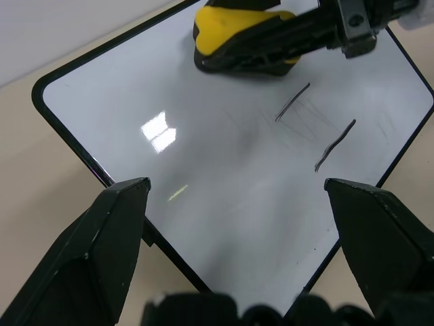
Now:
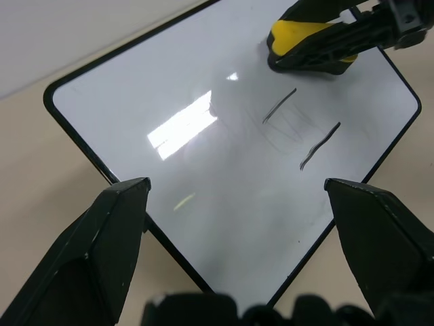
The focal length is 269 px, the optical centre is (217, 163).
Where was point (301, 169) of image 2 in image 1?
[316, 170]
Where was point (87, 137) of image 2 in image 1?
[83, 138]
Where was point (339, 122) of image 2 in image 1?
[354, 119]
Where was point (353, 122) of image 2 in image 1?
[369, 119]
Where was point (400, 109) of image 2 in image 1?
[416, 104]
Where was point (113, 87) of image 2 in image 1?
[111, 82]
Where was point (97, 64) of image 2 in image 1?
[92, 55]
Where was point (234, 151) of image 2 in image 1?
[246, 152]
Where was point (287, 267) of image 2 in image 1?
[303, 278]
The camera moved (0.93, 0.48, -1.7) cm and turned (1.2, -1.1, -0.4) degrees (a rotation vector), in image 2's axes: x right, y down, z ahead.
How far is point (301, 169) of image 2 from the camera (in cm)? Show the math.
In image 1: (316, 170)
Lens distortion: small
Corrected for the turn = (316, 170) rotated by (-1.2, 1.1, 0.4) degrees = (322, 176)
Disparity in x = 322 − 301 = 21 px
Pixels from centre = 322 − 217 = 105 px
Depth = (focal length × move right − pixels from centre × move ahead) / disparity = (269 × 0.93 − 105 × (-1.7)) / 21 = (250.17 − (-178.5)) / 21 = 428.67 / 21 = 20.4 cm
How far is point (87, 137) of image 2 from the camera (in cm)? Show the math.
In image 1: (83, 138)
Lens distortion: small
Corrected for the turn = (83, 138) rotated by (-1.2, 1.1, 0.4) degrees = (90, 143)
Disparity in y = 143 − 137 = 6 px, too small to triangulate
Depth by eye ≈ 15.5 cm
